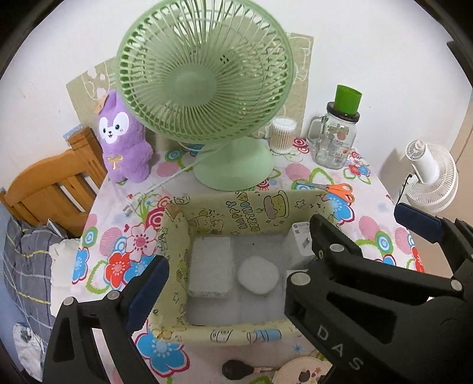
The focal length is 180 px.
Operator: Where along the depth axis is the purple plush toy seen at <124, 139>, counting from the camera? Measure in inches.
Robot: Around 11.9 inches
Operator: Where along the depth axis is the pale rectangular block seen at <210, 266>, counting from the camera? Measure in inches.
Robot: Around 8.6 inches
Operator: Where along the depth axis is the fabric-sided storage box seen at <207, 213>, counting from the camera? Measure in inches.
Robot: Around 8.9 inches
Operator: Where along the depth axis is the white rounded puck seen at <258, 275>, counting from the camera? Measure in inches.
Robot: Around 8.9 inches
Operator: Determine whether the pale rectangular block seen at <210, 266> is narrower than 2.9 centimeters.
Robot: Nope
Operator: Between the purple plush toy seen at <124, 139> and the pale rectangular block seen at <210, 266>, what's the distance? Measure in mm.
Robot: Around 303 millimeters
